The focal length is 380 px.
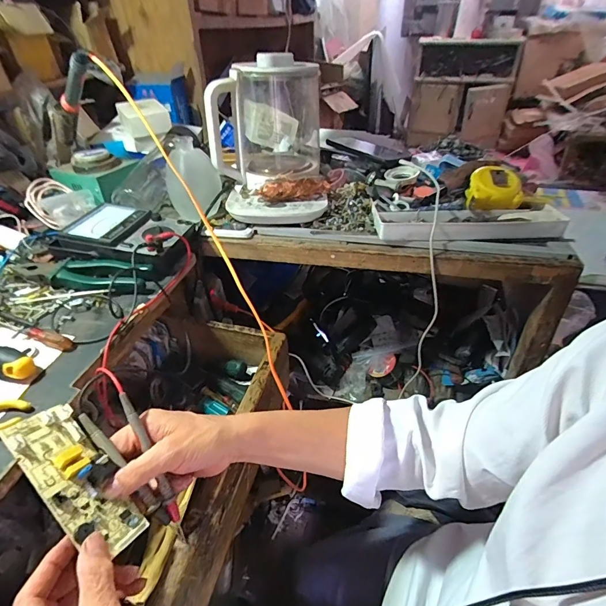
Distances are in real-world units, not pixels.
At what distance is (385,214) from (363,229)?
0.04 metres

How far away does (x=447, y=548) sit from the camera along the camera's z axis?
48.2cm

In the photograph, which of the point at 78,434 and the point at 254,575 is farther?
the point at 254,575

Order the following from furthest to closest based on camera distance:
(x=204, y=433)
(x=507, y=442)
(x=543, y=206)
(x=543, y=206) > (x=204, y=433) > (x=507, y=442)

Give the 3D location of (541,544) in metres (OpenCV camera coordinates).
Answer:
(0.174, 0.176, 0.274)

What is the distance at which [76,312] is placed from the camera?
0.49 metres

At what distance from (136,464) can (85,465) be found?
0.137 feet

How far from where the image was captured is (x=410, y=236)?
549mm

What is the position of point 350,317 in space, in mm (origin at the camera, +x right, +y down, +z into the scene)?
(114, 35, 904)

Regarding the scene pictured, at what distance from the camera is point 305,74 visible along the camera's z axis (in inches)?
21.87

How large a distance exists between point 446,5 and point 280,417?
8.978 feet

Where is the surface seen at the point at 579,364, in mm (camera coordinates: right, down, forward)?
(191, 43, 260)

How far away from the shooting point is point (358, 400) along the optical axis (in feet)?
2.67

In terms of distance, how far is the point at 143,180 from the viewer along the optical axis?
0.71m

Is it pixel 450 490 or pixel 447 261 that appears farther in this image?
pixel 447 261

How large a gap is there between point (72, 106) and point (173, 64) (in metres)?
0.48

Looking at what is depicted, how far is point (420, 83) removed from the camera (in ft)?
7.88

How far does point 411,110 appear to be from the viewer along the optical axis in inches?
95.16

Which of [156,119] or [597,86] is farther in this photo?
[597,86]

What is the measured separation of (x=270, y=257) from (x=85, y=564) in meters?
0.44

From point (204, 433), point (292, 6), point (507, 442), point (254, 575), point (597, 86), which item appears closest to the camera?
point (507, 442)

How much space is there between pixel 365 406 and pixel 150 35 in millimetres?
1031

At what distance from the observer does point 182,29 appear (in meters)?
0.90
